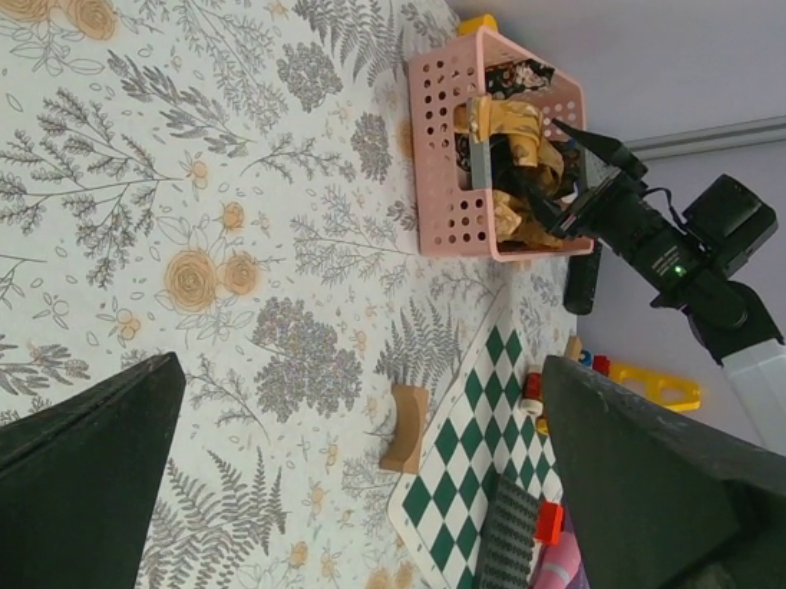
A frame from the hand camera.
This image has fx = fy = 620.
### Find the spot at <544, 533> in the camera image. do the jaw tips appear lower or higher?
higher

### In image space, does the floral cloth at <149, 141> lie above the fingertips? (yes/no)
yes

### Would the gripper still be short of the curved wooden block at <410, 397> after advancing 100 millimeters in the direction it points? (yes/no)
yes

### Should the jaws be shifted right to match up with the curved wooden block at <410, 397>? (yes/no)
yes

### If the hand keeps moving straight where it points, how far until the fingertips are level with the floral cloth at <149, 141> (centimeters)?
22.1

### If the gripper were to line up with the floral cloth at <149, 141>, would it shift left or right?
left

